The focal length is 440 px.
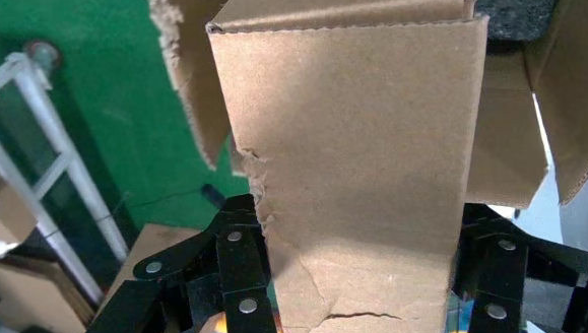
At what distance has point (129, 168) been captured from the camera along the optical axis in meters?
1.759

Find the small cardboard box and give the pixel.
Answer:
(349, 157)

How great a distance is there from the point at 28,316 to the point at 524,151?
1.897 metres

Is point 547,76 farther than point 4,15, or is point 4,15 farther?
point 4,15

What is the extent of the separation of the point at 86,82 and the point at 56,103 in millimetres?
193

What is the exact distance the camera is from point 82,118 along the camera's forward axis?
5.325 ft

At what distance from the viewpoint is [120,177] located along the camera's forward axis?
181.4cm

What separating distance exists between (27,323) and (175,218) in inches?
26.80

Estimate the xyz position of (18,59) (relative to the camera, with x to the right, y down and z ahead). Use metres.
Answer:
(-0.762, -0.297, 1.246)

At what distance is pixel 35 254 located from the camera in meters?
1.510

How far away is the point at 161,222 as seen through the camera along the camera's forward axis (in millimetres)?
1982

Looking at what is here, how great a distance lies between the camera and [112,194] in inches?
75.25

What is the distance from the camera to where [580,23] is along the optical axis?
0.310 metres

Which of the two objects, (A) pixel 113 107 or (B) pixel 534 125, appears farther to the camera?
(A) pixel 113 107

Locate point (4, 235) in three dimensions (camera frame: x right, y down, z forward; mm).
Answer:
(-836, 199, 1295)

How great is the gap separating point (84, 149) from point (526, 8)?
67.47 inches

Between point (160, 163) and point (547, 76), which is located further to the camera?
point (160, 163)

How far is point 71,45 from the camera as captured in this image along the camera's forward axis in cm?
140.4
